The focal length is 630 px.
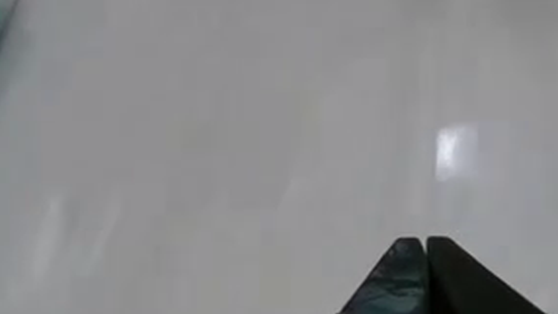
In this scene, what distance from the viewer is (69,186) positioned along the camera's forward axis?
0.269m

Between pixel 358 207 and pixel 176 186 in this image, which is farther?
pixel 176 186

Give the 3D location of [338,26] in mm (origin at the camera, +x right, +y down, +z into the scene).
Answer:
(26, -55, 268)

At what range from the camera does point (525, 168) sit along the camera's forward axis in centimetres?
20.2

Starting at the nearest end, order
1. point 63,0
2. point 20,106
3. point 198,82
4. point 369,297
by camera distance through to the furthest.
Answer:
point 369,297
point 198,82
point 20,106
point 63,0

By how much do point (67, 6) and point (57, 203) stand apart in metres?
0.122

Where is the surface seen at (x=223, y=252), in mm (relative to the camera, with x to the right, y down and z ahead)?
(-19, 34, 226)

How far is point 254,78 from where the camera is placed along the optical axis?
0.267m

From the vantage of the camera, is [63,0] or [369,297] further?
[63,0]

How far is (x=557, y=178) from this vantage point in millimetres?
197

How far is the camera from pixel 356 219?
0.215 metres

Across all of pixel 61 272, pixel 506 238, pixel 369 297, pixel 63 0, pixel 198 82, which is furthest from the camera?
pixel 63 0

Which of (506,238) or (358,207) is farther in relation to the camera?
(358,207)

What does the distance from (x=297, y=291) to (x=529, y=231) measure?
77 mm

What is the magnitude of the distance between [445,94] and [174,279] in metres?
0.118

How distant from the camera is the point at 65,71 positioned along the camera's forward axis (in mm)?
312

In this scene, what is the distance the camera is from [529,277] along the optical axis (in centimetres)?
18.2

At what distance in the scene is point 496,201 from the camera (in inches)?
7.87

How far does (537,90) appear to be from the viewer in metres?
0.217

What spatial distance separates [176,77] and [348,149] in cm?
9.3

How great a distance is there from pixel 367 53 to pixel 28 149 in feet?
0.502

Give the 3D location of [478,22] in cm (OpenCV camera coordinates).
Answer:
(8.0, -5.3, 24.3)
